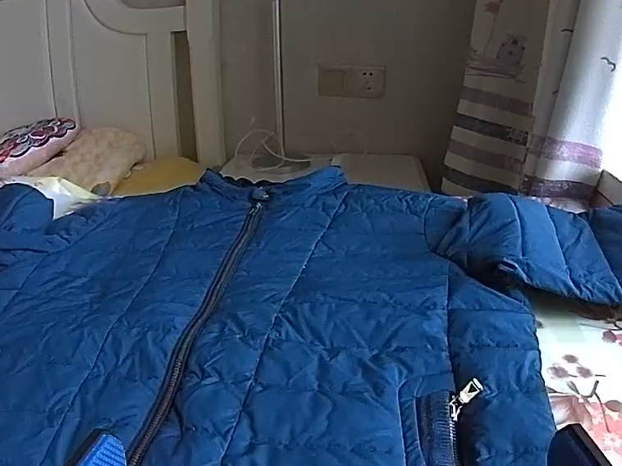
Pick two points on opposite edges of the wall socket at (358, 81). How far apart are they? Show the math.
Actual size ~ 17.6 cm
Edges: (317, 81), (385, 82)
Apparent size = sqrt((385 - 317)**2 + (82 - 81)**2) = 68 px
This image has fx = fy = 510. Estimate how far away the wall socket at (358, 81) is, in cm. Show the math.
Distance from the camera = focal length * actual size / apparent size = 510 * 17.6 / 68 = 132.0 cm
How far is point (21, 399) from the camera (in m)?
0.307
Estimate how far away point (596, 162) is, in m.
0.613
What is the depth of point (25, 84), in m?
1.205
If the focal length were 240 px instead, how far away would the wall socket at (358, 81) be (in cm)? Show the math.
Distance from the camera = focal length * actual size / apparent size = 240 * 17.6 / 68 = 62.1 cm
